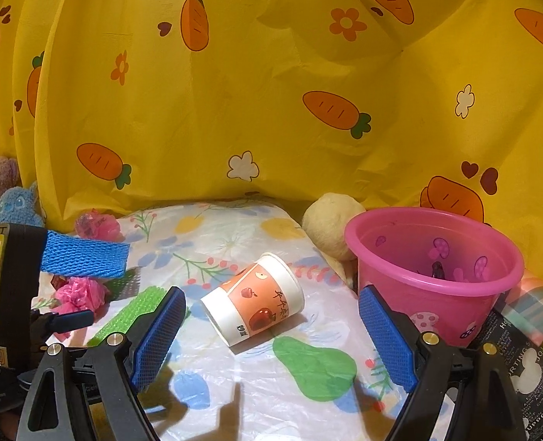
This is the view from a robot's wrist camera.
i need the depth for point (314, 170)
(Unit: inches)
approximately 21.0 inches
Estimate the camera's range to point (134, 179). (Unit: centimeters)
approximately 48.0 centimeters
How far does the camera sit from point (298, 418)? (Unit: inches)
approximately 5.2 inches
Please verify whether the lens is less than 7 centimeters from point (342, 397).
no
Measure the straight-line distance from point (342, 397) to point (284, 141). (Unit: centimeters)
approximately 46.5 centimeters
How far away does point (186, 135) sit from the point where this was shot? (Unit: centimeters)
approximately 40.2 centimeters
